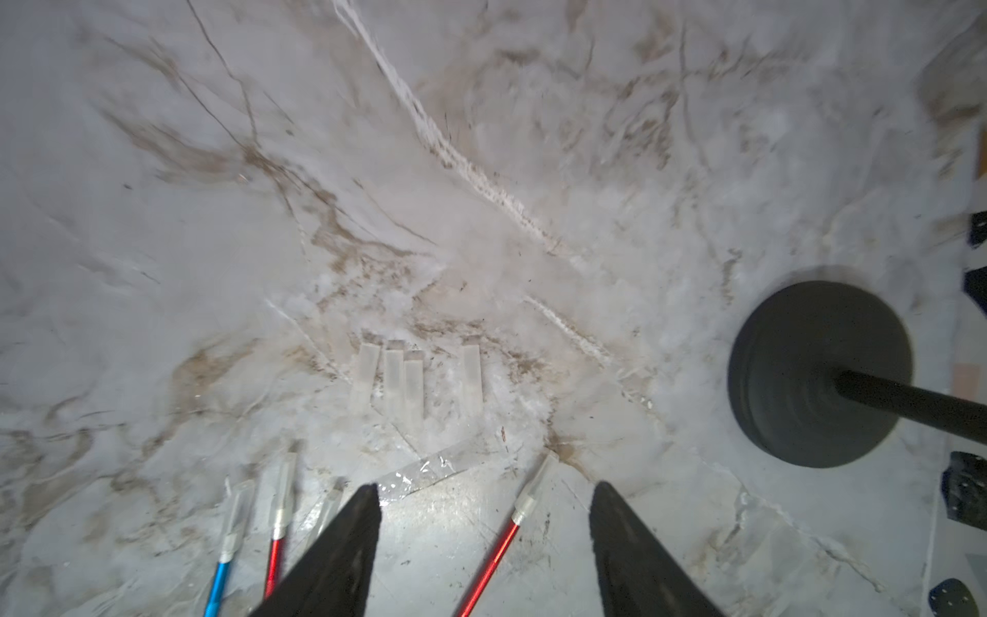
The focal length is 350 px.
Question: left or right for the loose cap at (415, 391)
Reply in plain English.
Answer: Left, I think.

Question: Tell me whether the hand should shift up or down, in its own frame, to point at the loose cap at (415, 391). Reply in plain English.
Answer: You'd move down.

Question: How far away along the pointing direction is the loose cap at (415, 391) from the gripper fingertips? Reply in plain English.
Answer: It's 0.110 m.

